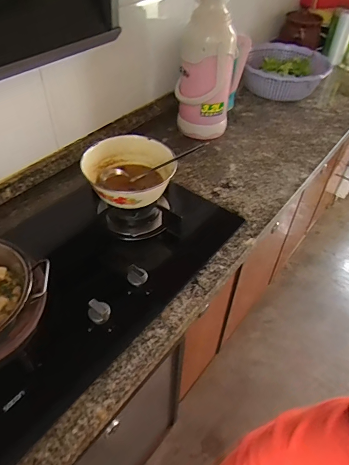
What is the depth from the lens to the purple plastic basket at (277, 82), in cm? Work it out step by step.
Opposite edges: (244, 71), (331, 71)
True span parallel to the image plane ≈ 35.3 cm
Apparent span = 331 - 244 = 87 px
Focal length ≈ 360 px
Depth = focal length · true span / apparent span = 360 · 35.3 / 87 = 146.1 cm
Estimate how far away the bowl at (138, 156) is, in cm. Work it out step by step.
Opposite edges: (80, 166), (177, 166)
True span parallel to the image plane ≈ 22.2 cm
Apparent span = 177 - 80 = 97 px
Depth = focal length · true span / apparent span = 360 · 22.2 / 97 = 82.4 cm
